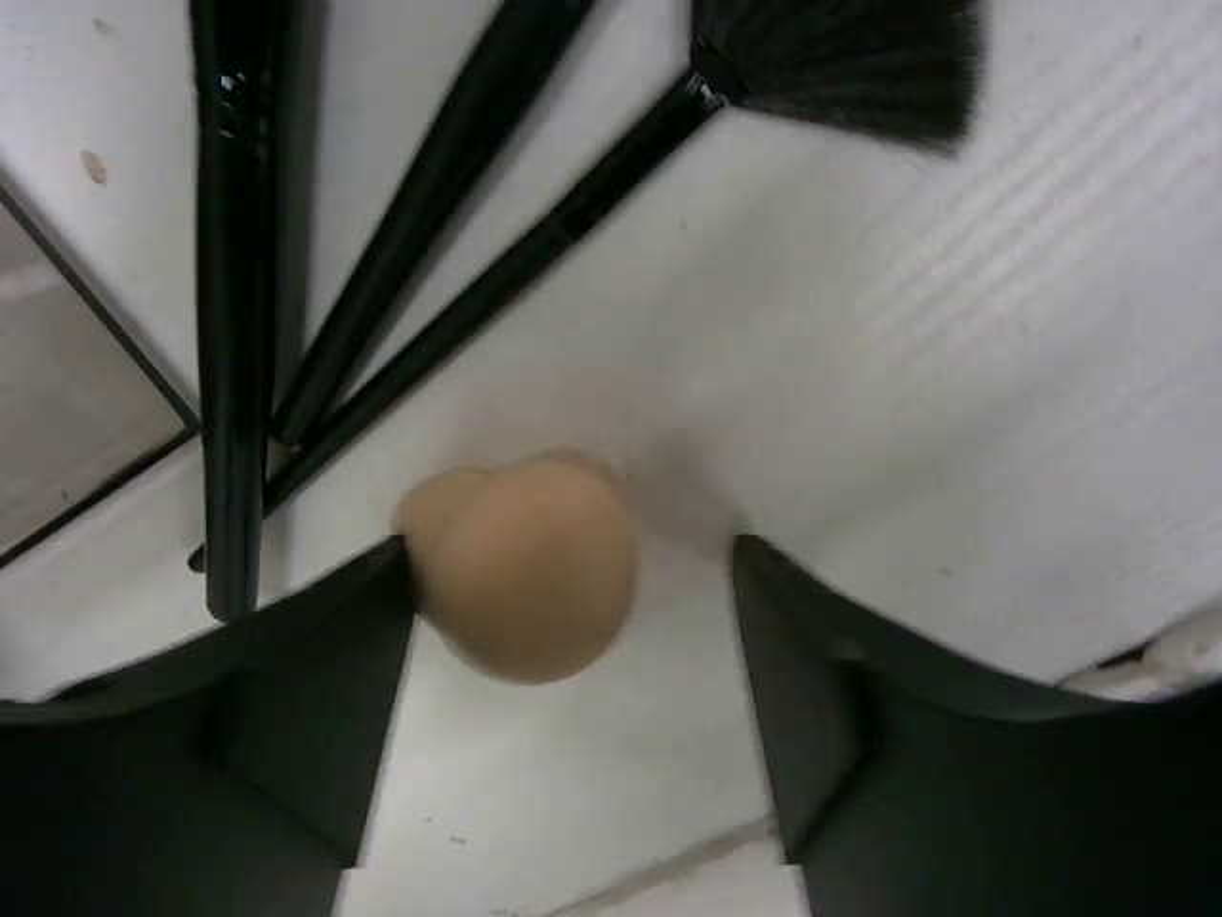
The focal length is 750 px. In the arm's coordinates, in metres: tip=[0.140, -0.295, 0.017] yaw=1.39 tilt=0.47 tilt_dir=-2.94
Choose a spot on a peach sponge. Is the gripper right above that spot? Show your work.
Peach sponge: at (520, 570)
Spot straight below the gripper: (586, 550)
Error right in the picture ≈ -0.006 m
Error up in the picture ≈ 0.010 m (as if seen from straight overhead; perspective puts the point's pixel below the landing spot)
Picture right, in the arm's axes = (cos(yaw), sin(yaw)) = (cos(1.39), sin(1.39)) = (0.180, 0.984)
Picture up, in the arm's axes = (-sin(yaw), cos(yaw)) = (-0.984, 0.180)
Move = error right × picture right + error up × picture up = -0.006 × (0.180, 0.984) + 0.010 × (-0.984, 0.180) = (-0.011, -0.004) m
New position = tip + move = (0.140, -0.295) + (-0.011, -0.004) = (0.129, -0.299) m
Distance to move = √((-0.011)² + (-0.004)²) = 0.012 m
Lined up (within 0.02 m)? 0.012 < 0.02, so yes
